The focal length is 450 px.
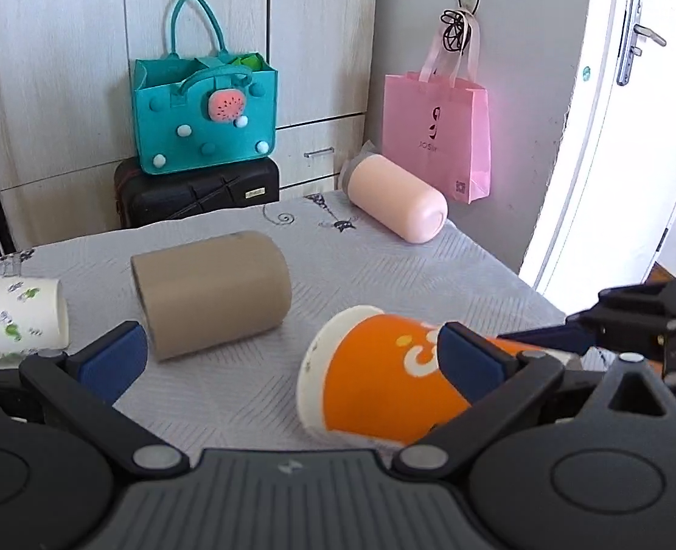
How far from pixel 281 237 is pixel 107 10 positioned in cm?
70.8

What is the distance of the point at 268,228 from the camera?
462mm

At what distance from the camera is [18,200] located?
840mm

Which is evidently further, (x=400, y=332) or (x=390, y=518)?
(x=400, y=332)

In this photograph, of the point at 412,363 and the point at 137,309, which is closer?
the point at 412,363

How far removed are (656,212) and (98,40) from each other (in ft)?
5.481

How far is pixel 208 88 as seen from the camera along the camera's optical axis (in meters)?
0.779

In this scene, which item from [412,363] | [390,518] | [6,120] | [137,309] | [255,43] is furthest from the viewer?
[255,43]

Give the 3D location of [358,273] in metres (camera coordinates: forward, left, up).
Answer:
(0.422, -0.019, 0.002)

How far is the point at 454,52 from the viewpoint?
928 mm

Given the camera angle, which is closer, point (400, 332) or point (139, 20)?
point (400, 332)

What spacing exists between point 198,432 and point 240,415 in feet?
0.099

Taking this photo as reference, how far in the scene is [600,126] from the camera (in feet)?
2.760

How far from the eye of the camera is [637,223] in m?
1.204

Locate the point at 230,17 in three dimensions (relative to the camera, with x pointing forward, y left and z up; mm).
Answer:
(908, 240, 590)

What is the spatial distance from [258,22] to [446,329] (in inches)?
41.17

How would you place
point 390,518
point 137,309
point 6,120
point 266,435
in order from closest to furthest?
point 390,518
point 266,435
point 137,309
point 6,120

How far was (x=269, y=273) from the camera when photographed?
1.028ft

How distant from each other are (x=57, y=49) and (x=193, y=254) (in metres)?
0.769

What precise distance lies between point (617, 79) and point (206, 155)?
35.66 inches

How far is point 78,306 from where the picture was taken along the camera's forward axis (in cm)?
33.5

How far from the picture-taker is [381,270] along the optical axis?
0.428m

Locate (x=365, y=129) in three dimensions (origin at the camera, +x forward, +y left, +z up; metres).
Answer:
(1.365, -0.091, 0.449)
